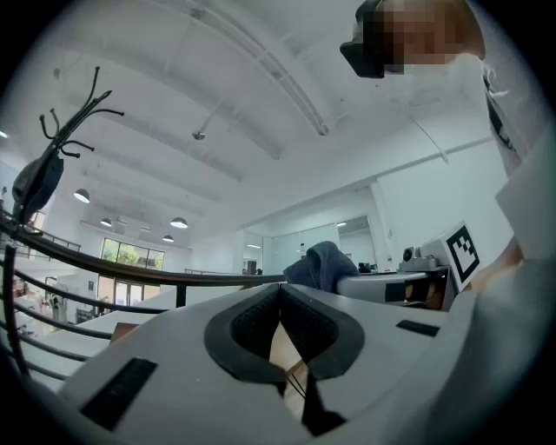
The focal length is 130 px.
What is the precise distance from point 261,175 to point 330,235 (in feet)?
10.947

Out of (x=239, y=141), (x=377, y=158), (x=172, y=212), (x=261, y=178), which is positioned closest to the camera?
(x=377, y=158)

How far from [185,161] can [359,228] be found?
21.313 feet

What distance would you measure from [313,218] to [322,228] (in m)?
0.543

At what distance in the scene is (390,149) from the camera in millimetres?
1803

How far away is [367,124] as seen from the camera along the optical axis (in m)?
2.267

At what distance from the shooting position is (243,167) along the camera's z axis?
4.172 m

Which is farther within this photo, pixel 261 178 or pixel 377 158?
pixel 261 178

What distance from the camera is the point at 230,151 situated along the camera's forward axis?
11.530 feet

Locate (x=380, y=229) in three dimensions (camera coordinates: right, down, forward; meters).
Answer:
(3.231, 0.224, 3.674)

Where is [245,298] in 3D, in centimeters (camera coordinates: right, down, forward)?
(-2.4, 5.1, 7.9)

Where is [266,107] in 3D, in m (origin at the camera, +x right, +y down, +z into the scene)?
(-0.340, -2.690, 2.477)

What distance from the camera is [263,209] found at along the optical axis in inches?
141.45

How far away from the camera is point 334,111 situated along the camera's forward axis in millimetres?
2438

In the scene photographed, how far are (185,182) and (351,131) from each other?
5.500 meters

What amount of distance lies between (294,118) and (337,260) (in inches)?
146.45

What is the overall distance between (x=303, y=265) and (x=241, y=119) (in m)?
3.779

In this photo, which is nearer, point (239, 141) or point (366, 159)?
point (366, 159)

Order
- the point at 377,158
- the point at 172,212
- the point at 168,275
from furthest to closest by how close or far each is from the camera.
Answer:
the point at 172,212, the point at 377,158, the point at 168,275

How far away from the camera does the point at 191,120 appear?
234.7cm

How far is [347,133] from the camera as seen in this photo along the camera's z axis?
256.5 centimetres

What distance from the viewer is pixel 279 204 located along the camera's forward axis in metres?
3.242
